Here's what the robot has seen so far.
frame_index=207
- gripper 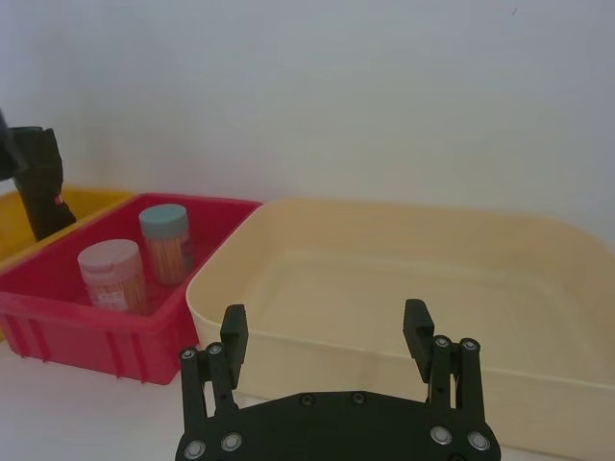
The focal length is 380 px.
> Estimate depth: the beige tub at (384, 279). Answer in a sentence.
It's about 44.2 cm away.
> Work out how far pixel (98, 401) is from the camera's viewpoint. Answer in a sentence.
I'd say 29.3 cm.
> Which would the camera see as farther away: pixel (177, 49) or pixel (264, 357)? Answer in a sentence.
That would be pixel (177, 49).
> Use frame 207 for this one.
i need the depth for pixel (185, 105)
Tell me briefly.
Depth: 46.4 cm.
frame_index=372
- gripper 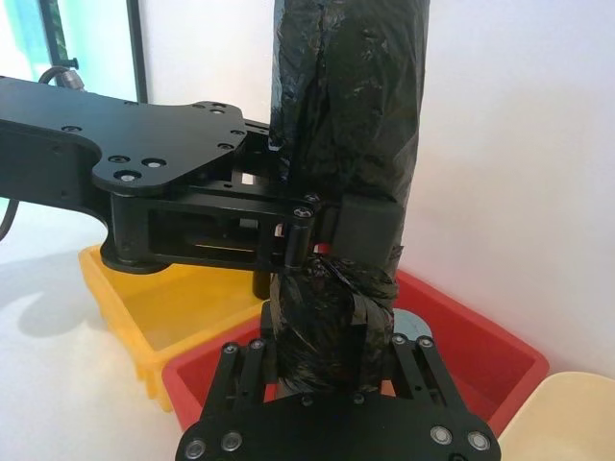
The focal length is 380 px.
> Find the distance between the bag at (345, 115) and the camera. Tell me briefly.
Approximately 9.9 cm.
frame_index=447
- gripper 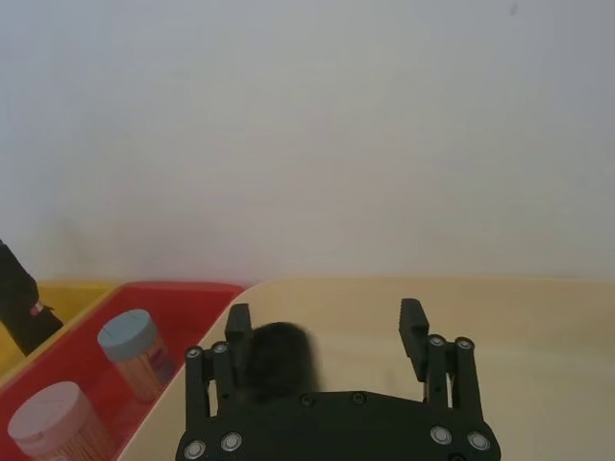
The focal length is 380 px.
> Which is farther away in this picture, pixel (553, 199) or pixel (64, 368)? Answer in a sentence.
My answer is pixel (64, 368).
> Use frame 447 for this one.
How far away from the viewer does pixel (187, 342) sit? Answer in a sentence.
Its depth is about 43.9 cm.
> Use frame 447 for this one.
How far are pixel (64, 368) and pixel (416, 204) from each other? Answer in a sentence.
I'd say 38.4 cm.
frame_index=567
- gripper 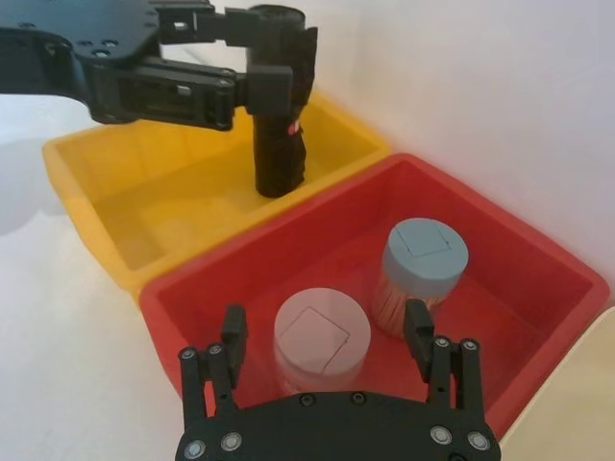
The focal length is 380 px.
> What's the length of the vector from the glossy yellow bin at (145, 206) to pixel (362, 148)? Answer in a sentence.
The distance is about 21.1 cm.
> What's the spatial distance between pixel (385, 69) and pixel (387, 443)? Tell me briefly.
30.3 cm
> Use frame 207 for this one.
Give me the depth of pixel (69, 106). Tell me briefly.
Approximately 50.1 cm.
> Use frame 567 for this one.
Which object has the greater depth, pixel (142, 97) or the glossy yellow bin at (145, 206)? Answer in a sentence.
The glossy yellow bin at (145, 206) is farther.
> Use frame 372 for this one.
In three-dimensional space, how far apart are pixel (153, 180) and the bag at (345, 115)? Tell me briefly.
5.1 cm
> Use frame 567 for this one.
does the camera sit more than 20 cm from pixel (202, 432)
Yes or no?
no
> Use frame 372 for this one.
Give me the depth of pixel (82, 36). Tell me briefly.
About 106.5 cm from the camera.
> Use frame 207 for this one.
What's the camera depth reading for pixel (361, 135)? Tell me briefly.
43.2 cm from the camera.
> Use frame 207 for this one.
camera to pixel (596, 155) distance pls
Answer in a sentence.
Pixel (596, 155) sits about 38.7 cm away.
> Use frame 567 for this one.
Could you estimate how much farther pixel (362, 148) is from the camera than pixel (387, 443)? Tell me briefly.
24.7 cm.
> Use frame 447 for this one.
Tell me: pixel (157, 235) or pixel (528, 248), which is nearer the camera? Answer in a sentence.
Pixel (528, 248) is nearer the lens.
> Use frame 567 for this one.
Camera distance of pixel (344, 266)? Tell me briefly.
32.2 cm from the camera.
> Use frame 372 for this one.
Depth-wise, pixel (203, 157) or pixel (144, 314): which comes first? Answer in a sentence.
Pixel (203, 157) is closer.
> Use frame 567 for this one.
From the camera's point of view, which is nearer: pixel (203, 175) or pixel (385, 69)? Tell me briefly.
Pixel (385, 69), by the look of it.
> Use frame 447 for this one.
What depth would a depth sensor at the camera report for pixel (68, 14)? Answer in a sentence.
The camera is 33.7 cm from pixel (68, 14).
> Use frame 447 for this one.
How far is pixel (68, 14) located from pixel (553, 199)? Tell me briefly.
roughly 43.8 cm
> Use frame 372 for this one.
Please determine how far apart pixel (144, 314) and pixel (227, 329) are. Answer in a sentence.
I get 15.2 cm.
